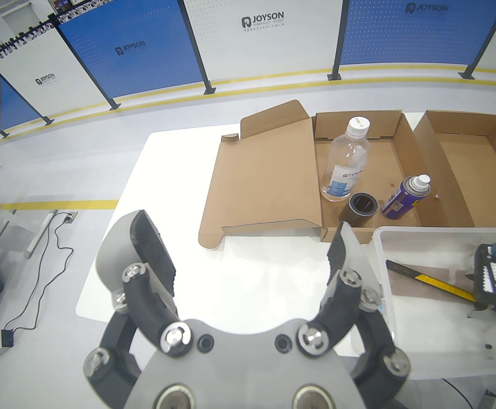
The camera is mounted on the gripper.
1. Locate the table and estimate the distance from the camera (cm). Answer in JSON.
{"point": [248, 264], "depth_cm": 38.8}
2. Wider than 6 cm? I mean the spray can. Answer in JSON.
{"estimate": false}
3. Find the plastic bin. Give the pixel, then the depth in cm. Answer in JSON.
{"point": [427, 229], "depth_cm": 27.0}
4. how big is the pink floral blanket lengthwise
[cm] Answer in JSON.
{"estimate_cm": null}
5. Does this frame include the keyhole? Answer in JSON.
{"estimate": false}
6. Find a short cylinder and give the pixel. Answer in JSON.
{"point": [360, 208]}
